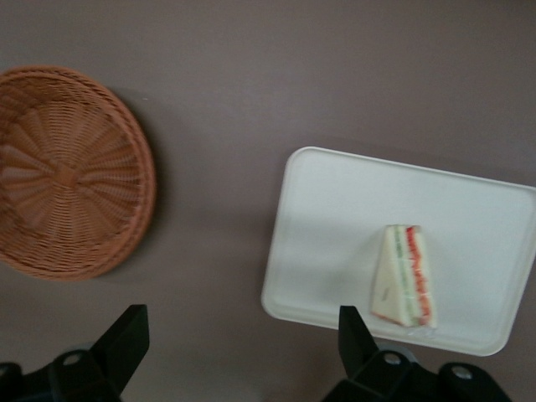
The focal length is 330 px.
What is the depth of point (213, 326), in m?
0.515
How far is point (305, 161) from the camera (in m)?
0.468
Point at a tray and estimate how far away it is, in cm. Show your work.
Location: (336, 218)
Edges: (386, 338), (418, 167)
Apparent size = √((418 - 386)² + (338 - 167)²) = 174 px
Physical size ≈ 26.7 cm
Depth = focal length × physical size / apparent size = 330 × 26.7 / 174 = 50.6 cm
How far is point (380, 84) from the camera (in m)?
0.449
